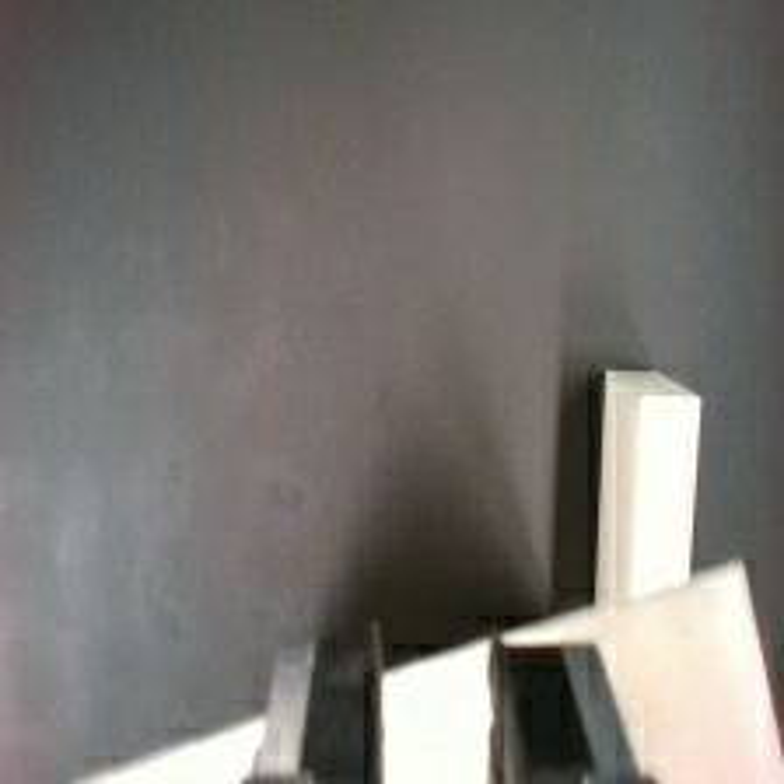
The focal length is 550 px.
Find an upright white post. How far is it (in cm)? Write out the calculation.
Location: (649, 484)
Opposite edges: (600, 487), (694, 490)
Apparent size = sqrt((694 - 600)^2 + (490 - 487)^2) = 94 px
Real size: about 3.3 cm
Depth = focal length * real size / apparent size = 550 * 3.3 / 94 = 19.3 cm
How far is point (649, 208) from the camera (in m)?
0.211
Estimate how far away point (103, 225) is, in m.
0.203
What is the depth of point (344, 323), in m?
0.210
